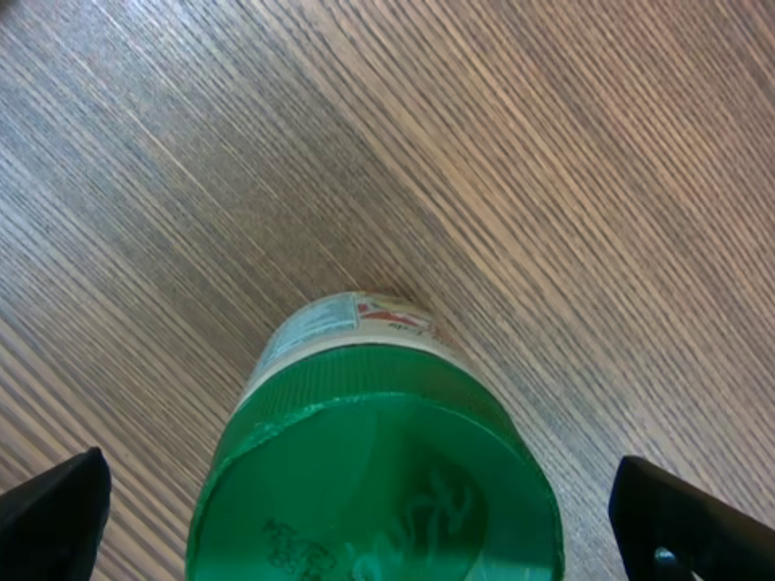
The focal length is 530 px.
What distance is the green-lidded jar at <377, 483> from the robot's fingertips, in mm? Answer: 11 mm.
